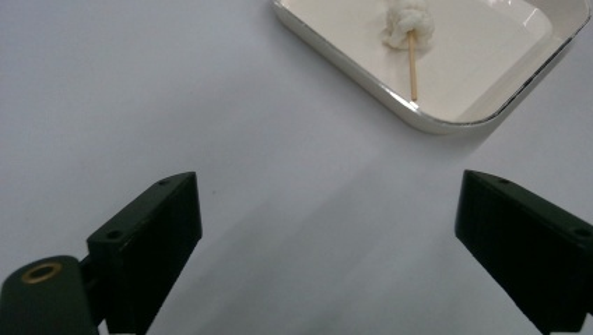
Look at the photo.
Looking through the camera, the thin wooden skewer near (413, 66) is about 16.7 centimeters away.
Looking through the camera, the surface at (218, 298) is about 11.5 centimeters away.
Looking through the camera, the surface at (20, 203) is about 12.9 centimeters away.
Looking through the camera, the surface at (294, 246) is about 12.5 centimeters away.
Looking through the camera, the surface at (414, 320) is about 11.4 centimeters away.
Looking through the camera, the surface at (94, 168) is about 13.8 centimeters away.
